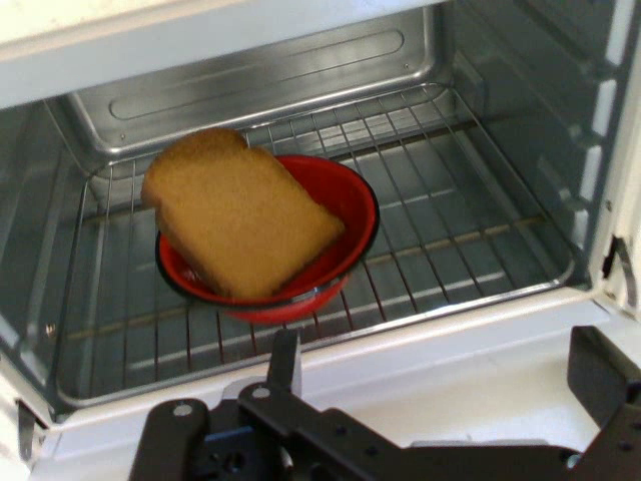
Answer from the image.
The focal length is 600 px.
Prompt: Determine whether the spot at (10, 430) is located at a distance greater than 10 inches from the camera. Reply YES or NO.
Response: YES

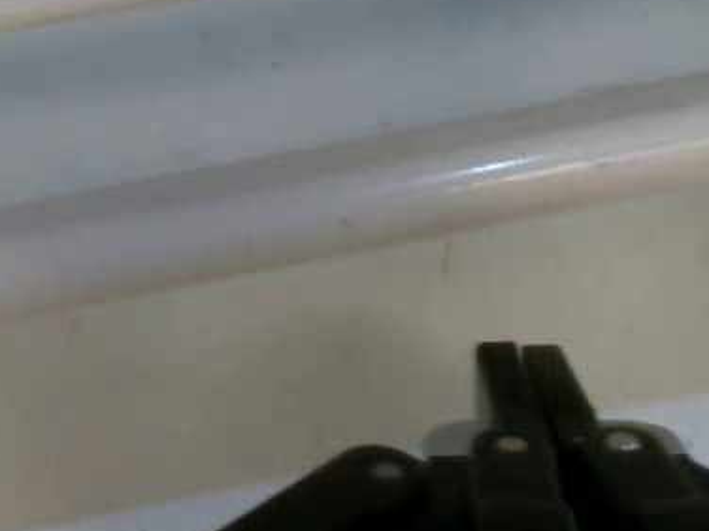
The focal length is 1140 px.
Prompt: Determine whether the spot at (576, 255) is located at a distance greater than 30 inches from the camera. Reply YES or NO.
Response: NO

